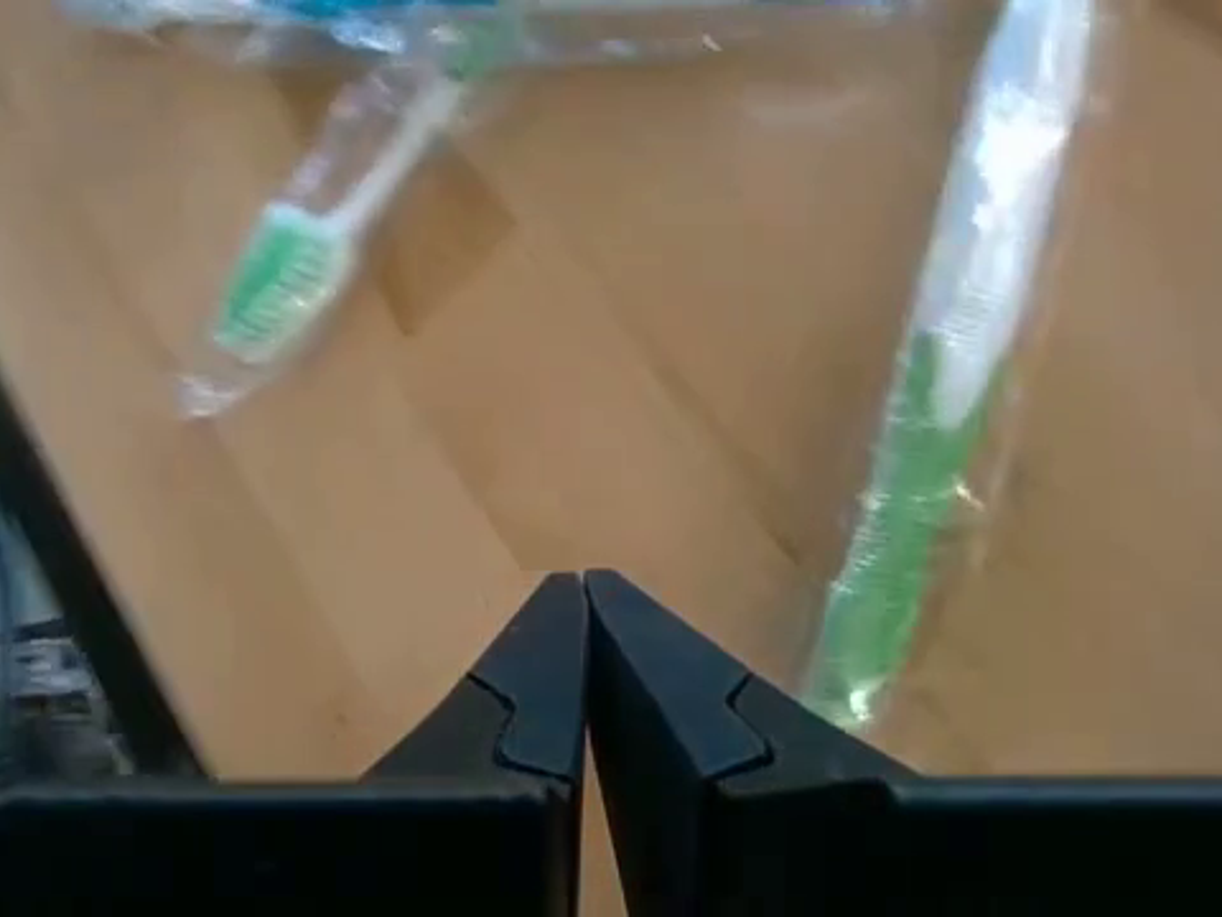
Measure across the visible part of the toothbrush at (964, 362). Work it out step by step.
Real size ~ 1.4 cm
Opposite edges: (904, 345), (1002, 373)
Apparent size = sqrt((1002 - 904)**2 + (373 - 345)**2) = 102 px
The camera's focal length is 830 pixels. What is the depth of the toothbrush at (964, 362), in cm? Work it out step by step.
Depth = focal length * real size / apparent size = 830 * 1.4 / 102 = 11.4 cm
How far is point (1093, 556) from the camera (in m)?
0.111
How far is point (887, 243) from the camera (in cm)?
12.1
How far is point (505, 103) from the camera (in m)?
0.147
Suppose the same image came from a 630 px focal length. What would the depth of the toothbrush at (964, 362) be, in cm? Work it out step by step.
Depth = focal length * real size / apparent size = 630 * 1.4 / 102 = 8.6 cm
